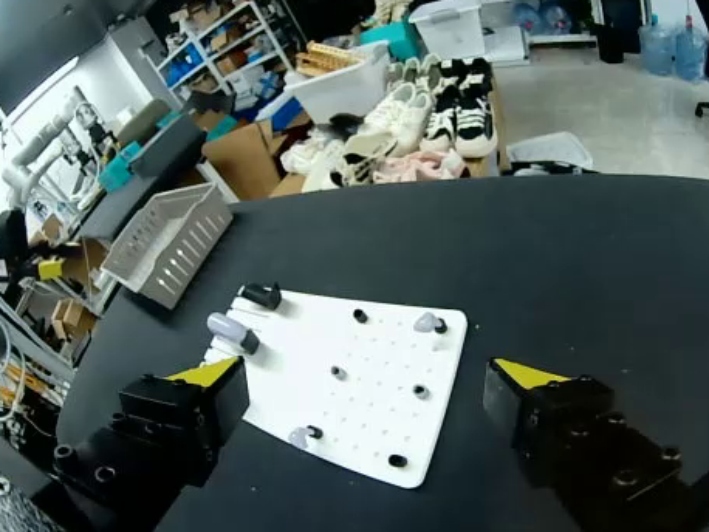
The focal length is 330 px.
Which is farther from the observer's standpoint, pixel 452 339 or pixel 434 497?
pixel 452 339

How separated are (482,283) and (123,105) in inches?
209.01

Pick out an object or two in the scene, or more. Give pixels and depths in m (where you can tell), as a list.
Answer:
- board (353,388): 0.276 m
- basket (167,243)
- case (232,330): 0.319 m

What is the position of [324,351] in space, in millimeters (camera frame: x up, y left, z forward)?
(-85, 30, 314)

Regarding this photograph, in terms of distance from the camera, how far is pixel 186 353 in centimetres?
41.5

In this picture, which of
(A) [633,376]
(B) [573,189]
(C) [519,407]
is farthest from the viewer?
(B) [573,189]

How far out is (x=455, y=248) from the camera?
1.090 ft

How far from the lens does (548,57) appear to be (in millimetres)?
1968

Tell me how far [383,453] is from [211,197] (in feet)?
1.634

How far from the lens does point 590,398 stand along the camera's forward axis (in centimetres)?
6.2

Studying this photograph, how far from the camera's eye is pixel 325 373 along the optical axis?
298 mm

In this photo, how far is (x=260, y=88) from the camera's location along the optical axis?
3173mm

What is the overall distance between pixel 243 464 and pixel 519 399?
0.996 feet

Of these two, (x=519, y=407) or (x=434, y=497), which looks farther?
(x=434, y=497)

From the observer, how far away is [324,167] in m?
0.978

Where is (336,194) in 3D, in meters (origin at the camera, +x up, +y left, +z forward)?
(0.110, 0.028, 0.490)

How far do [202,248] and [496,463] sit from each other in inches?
21.37

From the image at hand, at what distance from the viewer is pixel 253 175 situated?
1.656 meters
